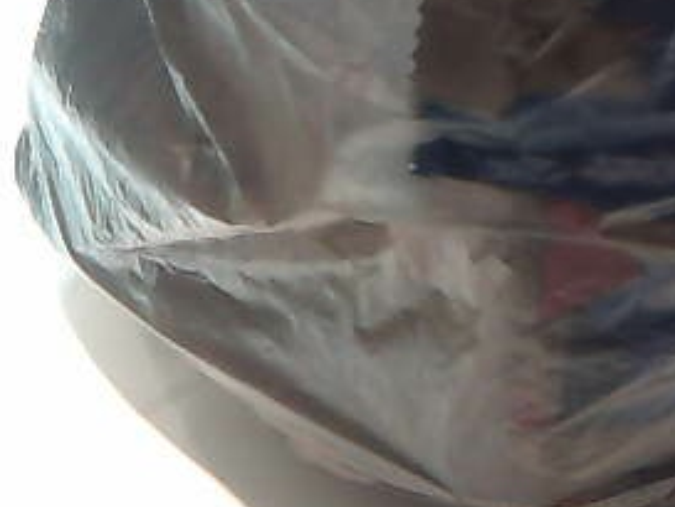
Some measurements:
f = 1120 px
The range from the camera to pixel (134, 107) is 24.2 centimeters.
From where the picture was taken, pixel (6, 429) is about 35.3 centimeters away.
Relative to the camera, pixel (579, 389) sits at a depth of 19.4 centimeters.
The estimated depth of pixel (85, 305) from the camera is 39.7 centimeters.
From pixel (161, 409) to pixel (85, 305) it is 6.6 centimeters.
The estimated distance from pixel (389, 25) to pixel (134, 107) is 9.2 centimeters.
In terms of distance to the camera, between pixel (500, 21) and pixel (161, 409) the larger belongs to pixel (161, 409).
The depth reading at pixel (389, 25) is 16.4 centimeters.
